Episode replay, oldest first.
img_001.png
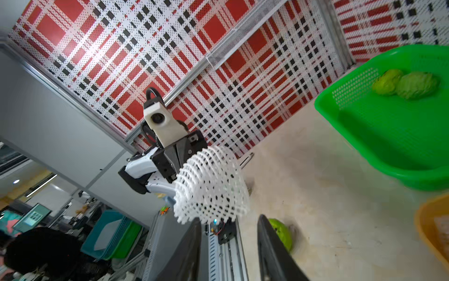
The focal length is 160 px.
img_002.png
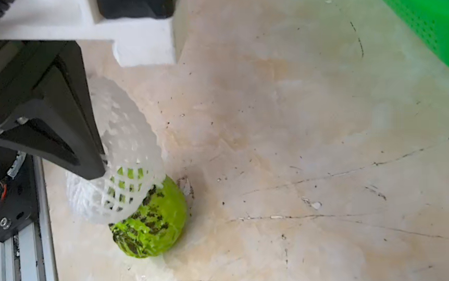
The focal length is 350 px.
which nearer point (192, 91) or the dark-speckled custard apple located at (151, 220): dark-speckled custard apple located at (151, 220)
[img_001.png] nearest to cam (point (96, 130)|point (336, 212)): point (336, 212)
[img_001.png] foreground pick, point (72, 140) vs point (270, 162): point (270, 162)
